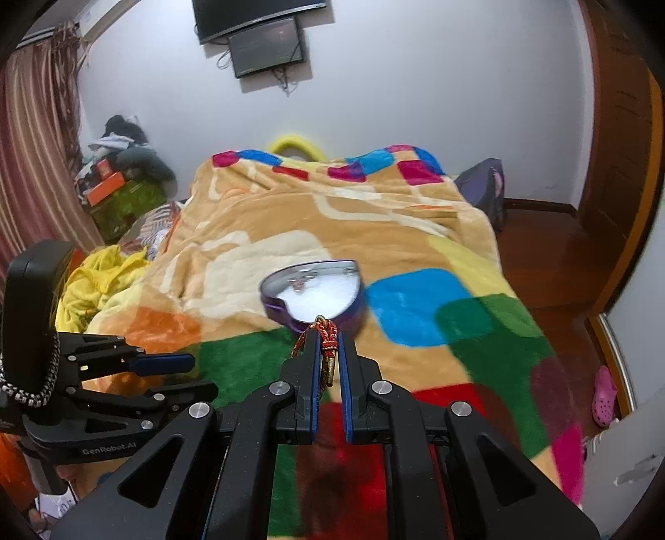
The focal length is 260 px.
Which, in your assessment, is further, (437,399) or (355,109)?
(355,109)

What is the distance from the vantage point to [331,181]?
68.9 cm

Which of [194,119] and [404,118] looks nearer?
[404,118]

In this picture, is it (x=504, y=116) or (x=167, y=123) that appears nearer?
(x=504, y=116)

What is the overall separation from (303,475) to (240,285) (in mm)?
228

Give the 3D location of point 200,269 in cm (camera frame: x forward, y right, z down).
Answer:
(33.5, -17.5, -0.7)

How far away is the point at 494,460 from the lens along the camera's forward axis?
44 millimetres

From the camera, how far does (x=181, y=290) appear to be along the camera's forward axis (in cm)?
30.4

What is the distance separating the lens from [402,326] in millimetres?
215

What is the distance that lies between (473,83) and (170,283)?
1594 millimetres

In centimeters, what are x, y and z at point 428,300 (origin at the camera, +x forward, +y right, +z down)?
(23.5, 10.2, 2.4)

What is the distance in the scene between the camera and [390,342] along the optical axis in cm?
20.3

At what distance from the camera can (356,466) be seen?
128mm

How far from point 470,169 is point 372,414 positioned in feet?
5.03

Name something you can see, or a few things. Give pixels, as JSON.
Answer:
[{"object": "pink shoe", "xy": [605, 395]}, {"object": "knot", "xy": [327, 339]}, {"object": "wooden floor", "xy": [553, 258]}]

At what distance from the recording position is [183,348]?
22.5 cm

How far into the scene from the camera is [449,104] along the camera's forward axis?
1047 mm

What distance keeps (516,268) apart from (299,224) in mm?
1175
